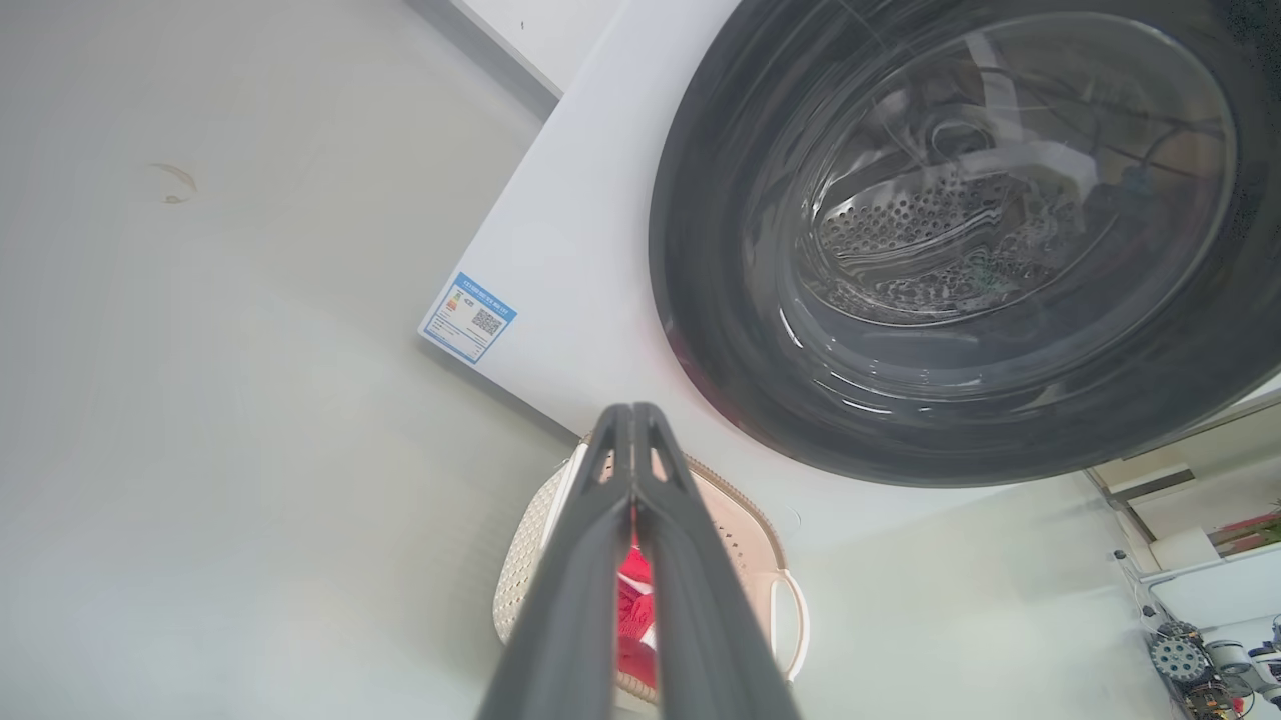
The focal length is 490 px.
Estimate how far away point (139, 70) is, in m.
0.541
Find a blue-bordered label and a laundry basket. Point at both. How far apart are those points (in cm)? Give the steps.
Blue-bordered label: at (473, 316), depth ≈ 50.9 cm
Laundry basket: at (745, 531), depth ≈ 56.6 cm
Offset in the image plane ≈ 37.9 cm
Depth offset = 56.6 - 50.9 = 5.7 cm
Distance = √(offset in the image plane² + depth offset²) = √(37.9² + 5.7²) = 38.3 cm
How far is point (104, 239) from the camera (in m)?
0.437
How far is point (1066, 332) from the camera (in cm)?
38.9
